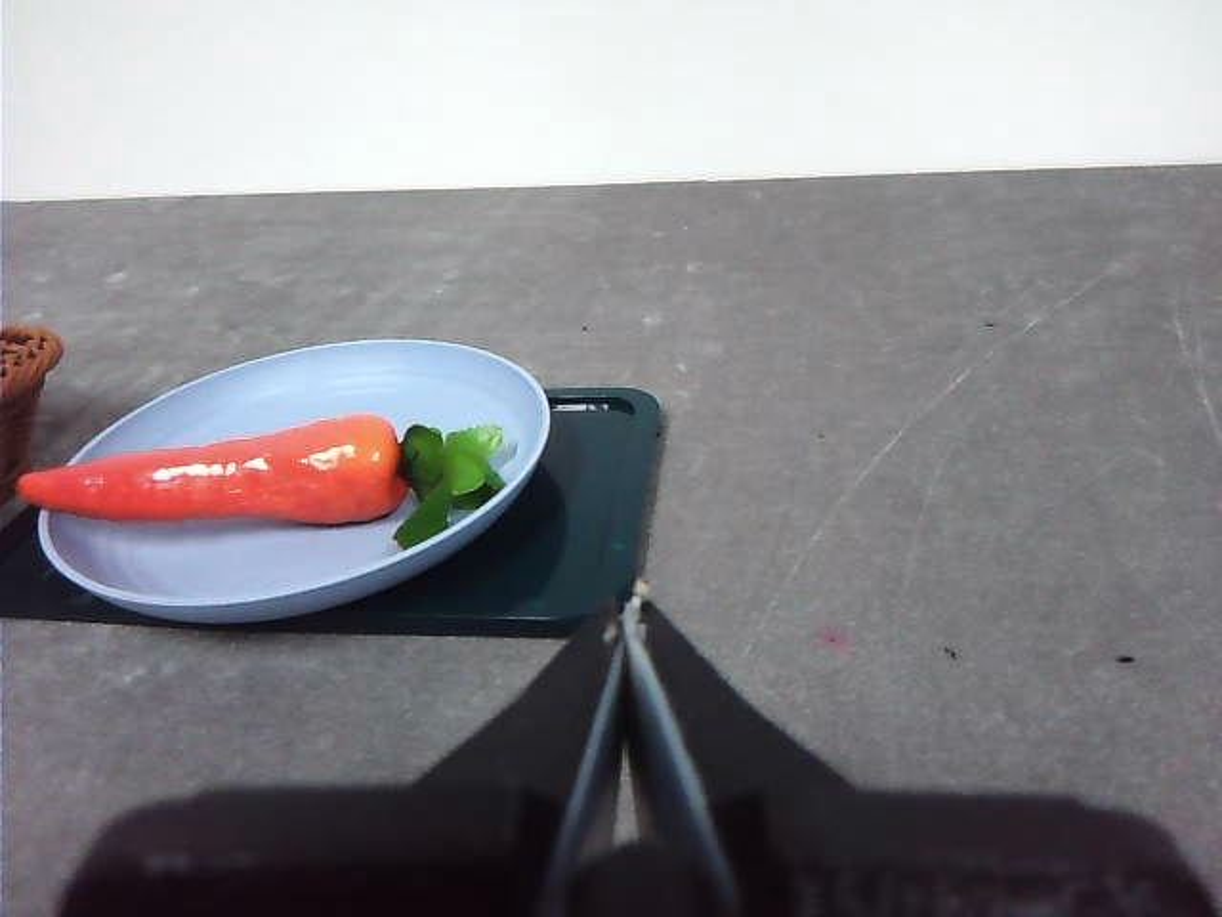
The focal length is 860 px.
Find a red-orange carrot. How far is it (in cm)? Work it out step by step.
Location: (329, 469)
Endpoints: (80, 515), (400, 460)
Span in pixels = sqrt((400 - 80)**2 + (515 - 460)**2) = 325 px
Actual span ~ 11.9 cm
Distance from the camera = focal length * actual span / span in pixels = 860 * 11.9 / 325 = 31.5 cm
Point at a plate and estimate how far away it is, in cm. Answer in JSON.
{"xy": [205, 572], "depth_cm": 33.0}
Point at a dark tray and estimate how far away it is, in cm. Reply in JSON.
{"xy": [562, 553], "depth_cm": 32.9}
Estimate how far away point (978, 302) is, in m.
0.495
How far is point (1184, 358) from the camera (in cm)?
42.4
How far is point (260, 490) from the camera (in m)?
0.325
